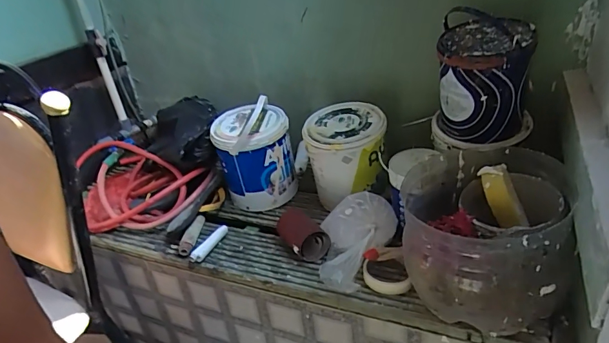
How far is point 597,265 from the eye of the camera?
0.417 metres

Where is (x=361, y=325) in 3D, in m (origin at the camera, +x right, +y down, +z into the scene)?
(0.098, 0.267, 0.722)

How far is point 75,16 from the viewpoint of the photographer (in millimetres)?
1044

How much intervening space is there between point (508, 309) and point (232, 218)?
0.600m

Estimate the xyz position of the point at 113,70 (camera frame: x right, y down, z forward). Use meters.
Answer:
(-0.510, -0.269, 1.116)

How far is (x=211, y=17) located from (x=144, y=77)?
30.2 cm

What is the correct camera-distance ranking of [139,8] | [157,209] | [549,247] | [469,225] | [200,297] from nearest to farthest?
[549,247]
[469,225]
[200,297]
[157,209]
[139,8]

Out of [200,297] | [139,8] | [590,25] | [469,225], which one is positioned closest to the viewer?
[469,225]

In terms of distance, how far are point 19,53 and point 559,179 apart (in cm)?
122.8

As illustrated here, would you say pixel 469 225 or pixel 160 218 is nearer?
pixel 469 225

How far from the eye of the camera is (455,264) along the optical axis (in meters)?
0.557

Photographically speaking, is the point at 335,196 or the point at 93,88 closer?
the point at 335,196

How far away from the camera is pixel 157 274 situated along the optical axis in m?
0.900

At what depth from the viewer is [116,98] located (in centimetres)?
112.5

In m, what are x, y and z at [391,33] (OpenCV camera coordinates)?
(0.177, -0.280, 0.847)

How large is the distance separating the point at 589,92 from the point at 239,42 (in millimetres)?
730

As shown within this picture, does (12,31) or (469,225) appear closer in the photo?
(469,225)

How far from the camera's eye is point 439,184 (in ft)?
2.319

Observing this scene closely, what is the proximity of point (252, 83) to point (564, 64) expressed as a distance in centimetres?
67.4

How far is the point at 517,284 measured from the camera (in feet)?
1.758

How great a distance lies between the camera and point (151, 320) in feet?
3.343

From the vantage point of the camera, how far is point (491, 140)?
708mm

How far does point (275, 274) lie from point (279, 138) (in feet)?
0.921
